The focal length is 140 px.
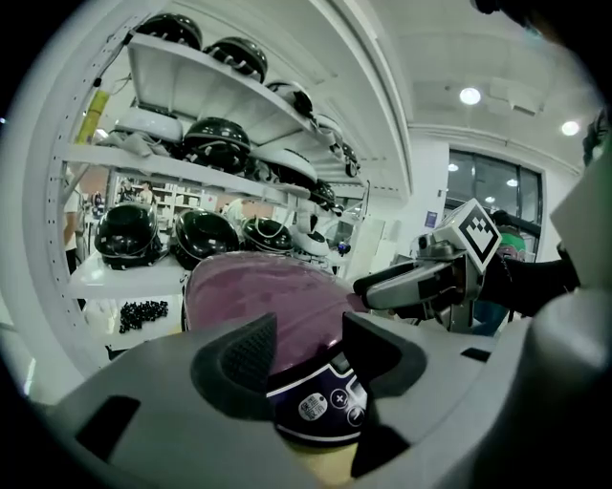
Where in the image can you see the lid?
(263, 291)

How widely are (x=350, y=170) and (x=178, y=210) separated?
496.6 cm

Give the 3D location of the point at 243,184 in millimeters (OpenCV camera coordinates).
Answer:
(-249, -224, 515)

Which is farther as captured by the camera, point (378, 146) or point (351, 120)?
point (378, 146)

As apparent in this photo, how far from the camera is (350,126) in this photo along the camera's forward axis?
1782 millimetres

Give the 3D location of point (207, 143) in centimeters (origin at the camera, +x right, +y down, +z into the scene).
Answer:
(-35.5, -34.9, 39.1)

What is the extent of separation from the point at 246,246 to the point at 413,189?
174.56 inches

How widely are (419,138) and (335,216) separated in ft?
16.637

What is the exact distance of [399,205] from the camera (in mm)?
3788

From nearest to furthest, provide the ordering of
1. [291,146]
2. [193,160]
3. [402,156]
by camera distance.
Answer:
[193,160] → [291,146] → [402,156]

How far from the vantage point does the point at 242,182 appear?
0.508 metres

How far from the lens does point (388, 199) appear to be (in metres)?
4.002

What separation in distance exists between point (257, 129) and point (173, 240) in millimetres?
820

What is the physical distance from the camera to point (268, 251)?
81.5cm

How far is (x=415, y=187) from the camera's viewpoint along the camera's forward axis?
3.475 meters

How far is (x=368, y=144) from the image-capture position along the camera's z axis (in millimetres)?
2125

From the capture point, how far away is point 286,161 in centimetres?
60.8

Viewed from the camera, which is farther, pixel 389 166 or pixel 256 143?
pixel 389 166
